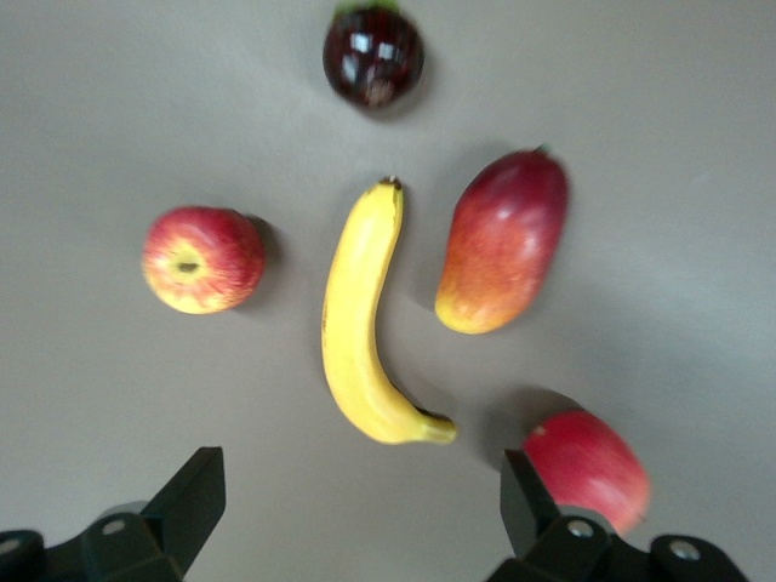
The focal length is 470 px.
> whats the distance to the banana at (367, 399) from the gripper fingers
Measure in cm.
around 15.9 cm
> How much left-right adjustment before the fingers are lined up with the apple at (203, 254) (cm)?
left: 10.4 cm
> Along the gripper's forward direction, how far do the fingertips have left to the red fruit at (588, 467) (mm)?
around 113 mm
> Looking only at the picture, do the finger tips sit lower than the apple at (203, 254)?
yes
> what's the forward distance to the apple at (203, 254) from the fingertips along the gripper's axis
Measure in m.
around 0.127 m
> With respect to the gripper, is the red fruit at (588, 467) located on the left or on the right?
right
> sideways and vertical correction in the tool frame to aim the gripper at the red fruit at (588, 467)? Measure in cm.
right: 12.8 cm, down: 5.1 cm
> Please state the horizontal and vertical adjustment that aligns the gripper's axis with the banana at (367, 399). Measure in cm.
left: 0.6 cm, down: 2.2 cm
